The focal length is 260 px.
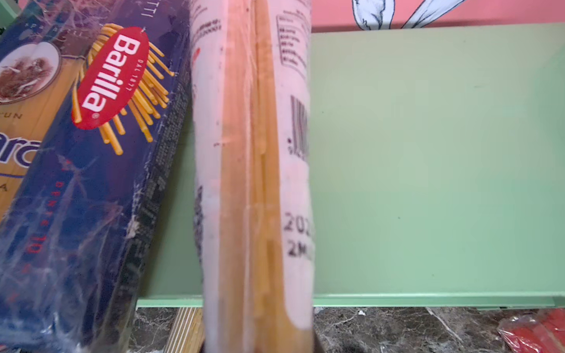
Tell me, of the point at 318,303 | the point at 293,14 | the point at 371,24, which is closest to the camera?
the point at 293,14

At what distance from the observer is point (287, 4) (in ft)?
0.296

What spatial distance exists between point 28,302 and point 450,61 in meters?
0.289

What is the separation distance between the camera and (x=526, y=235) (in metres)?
0.158

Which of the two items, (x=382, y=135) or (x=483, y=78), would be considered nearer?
(x=382, y=135)

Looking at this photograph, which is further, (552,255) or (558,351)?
(558,351)

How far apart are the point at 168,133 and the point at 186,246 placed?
0.062 metres

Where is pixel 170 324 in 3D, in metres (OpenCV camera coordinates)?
(-0.160, 0.195, 0.374)

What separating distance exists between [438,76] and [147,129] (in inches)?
8.28

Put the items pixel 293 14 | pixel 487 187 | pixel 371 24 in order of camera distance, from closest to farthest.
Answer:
pixel 293 14 → pixel 487 187 → pixel 371 24

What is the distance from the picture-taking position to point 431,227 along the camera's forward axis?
6.20 inches

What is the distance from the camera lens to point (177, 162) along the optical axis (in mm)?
167

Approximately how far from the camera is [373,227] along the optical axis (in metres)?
0.156

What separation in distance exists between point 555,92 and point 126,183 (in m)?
0.288

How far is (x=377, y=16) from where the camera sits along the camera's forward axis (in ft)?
1.082

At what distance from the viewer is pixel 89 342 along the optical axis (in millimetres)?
99

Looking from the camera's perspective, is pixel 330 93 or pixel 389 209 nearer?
pixel 389 209

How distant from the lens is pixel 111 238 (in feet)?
0.370

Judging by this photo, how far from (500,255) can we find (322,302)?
9.7cm

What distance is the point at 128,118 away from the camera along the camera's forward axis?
137 mm

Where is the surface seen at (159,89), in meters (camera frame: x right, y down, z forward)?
(-0.078, -0.051, 0.154)

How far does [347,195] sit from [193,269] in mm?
98

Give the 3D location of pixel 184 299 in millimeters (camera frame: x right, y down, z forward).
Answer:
(-52, 60, 138)
